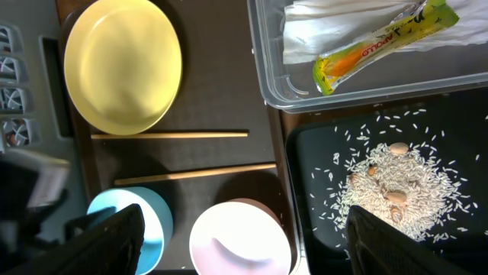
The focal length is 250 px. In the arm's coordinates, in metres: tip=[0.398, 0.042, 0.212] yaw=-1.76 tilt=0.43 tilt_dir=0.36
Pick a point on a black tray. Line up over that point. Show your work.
Black tray: pixel (454, 114)
Spot straight below the gripper: (283, 154)
Error right in the picture ≈ 0.179 m
Error up in the picture ≈ 0.049 m
Picture right, in the arm's axes = (cos(yaw), sin(yaw)) = (cos(-1.76), sin(-1.76)) = (-0.188, -0.982)
Picture up, in the arm's axes = (-sin(yaw), cos(yaw)) = (0.982, -0.188)
Move = error right * picture right + error up * picture up = 0.179 * (-0.188, -0.982) + 0.049 * (0.982, -0.188) = (0.014, -0.185) m
Goal = tip + move = (0.398, 0.042) + (0.014, -0.185) = (0.412, -0.143) m
Length of the move = sqrt(0.014^2 + (-0.185)^2) = 0.186 m
Lined up before moving (within 0.02 m)? 0.186 >= 0.02, so no
